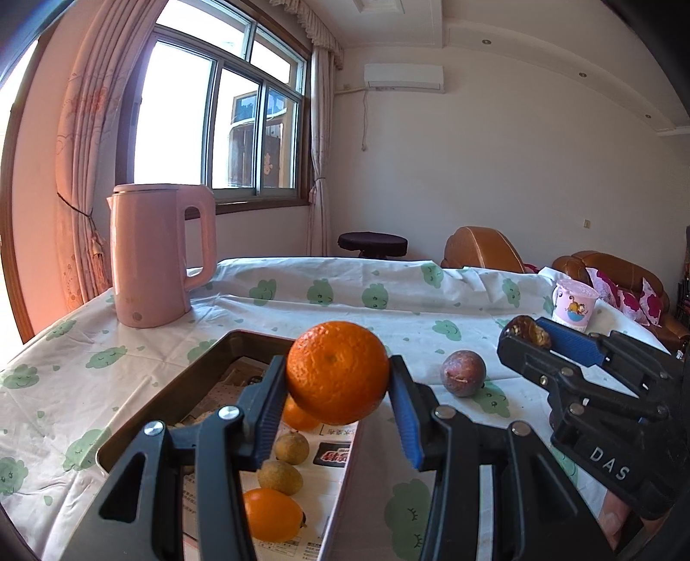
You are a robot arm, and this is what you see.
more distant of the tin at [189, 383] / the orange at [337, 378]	the tin
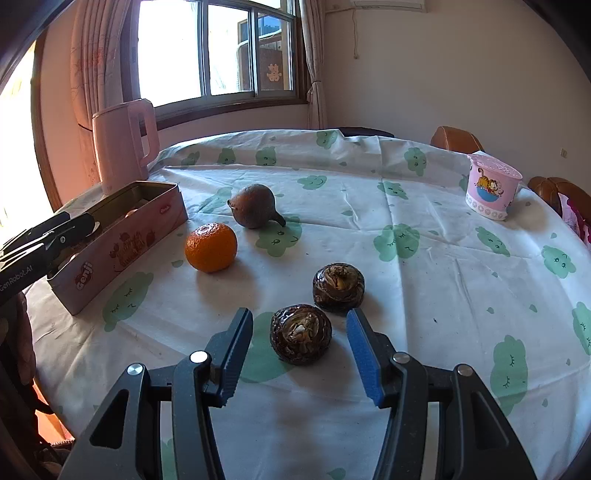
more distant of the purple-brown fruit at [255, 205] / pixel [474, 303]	the purple-brown fruit at [255, 205]
